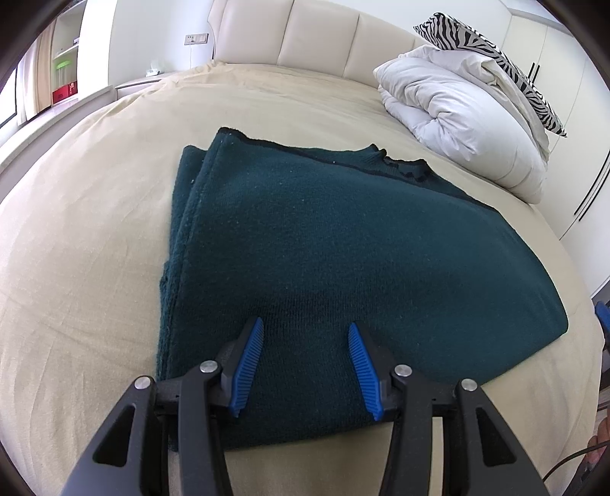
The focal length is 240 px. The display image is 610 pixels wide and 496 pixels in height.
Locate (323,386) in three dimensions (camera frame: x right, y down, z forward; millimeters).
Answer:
(9, 55, 95)

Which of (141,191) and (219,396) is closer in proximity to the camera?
(219,396)

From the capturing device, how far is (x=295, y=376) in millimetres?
96

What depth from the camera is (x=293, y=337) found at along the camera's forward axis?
4.20 inches

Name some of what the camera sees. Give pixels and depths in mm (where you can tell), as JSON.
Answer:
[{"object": "bundled white duvet", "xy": [457, 114], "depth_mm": 366}, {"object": "folded dark green garment", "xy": [335, 244], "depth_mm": 143}, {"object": "beige-sheeted bed", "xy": [95, 229]}]

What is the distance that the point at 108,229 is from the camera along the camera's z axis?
0.396 feet

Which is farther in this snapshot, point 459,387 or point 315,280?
point 315,280

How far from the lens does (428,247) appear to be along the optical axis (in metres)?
0.166

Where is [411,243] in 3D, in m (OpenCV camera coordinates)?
(0.080, -0.015, 0.161)

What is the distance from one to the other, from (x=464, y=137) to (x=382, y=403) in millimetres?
575

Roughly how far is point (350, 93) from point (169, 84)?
71.5 cm

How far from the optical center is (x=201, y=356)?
90mm

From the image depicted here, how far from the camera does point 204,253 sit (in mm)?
113

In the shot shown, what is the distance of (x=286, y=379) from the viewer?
3.70 inches

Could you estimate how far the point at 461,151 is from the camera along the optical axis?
41.5 centimetres

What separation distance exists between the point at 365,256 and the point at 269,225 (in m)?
0.062

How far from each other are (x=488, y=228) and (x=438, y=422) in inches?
10.26
